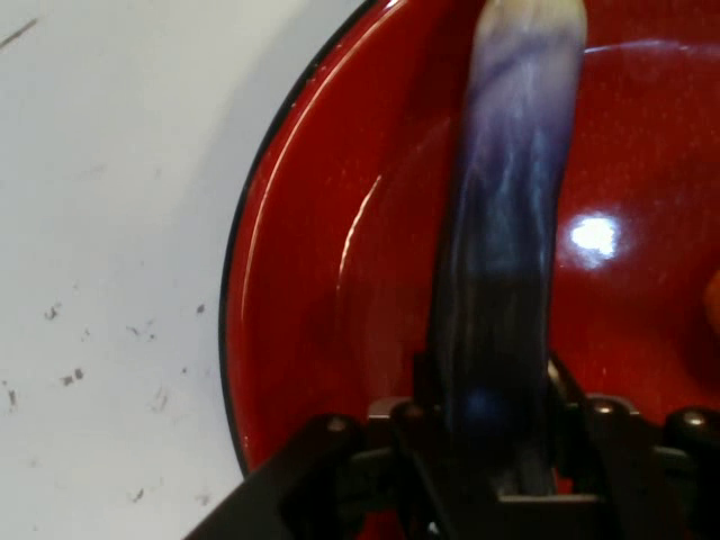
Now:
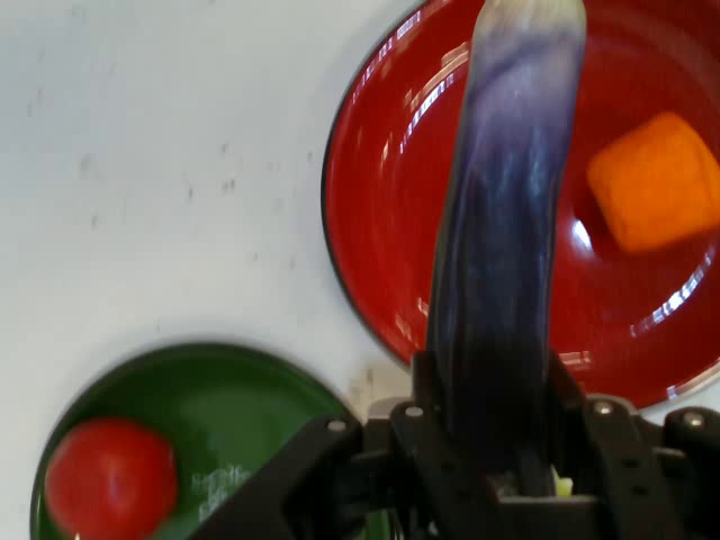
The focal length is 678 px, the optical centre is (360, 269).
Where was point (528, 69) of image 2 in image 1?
moved
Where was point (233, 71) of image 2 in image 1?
[43, 185]
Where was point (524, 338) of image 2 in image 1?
moved
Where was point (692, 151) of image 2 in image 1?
out of view
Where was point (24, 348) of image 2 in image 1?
out of view
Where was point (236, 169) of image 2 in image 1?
[80, 351]
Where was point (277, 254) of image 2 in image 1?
[175, 489]
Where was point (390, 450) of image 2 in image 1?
on the gripper
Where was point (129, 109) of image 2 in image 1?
out of view
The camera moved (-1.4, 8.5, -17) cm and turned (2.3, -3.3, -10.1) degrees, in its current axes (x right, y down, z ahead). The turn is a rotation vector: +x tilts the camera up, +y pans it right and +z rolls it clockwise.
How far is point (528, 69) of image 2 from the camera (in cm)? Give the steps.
Same point in image 1: it moved, so can't triangulate
Estimated depth ≈ 15.5 cm
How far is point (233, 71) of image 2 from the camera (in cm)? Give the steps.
Same point in image 1: (43, 185)
Lens distortion: small
With the camera's turn undone = (43, 185) rotated by (-2.3, 3.3, 10.1) degrees = (107, 165)
Shift in x = 107 − 233 = -126 px
Pixels from centre = 107 − 360 = -253 px
Depth = (focal length × move right − pixels from centre × move ahead) / shift = (678 × (-1.4) − (-253) × (-17)) / (-126) = (-949.2 − 4301) / (-126) = -5250.2 / (-126) = 41.7 cm
